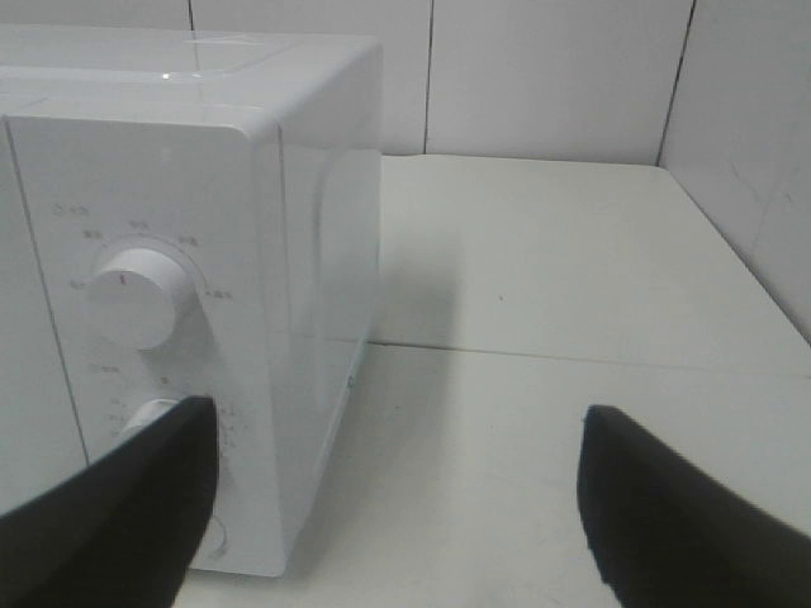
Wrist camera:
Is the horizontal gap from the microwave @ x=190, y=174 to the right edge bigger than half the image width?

yes

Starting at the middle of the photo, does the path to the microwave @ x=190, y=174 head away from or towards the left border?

towards

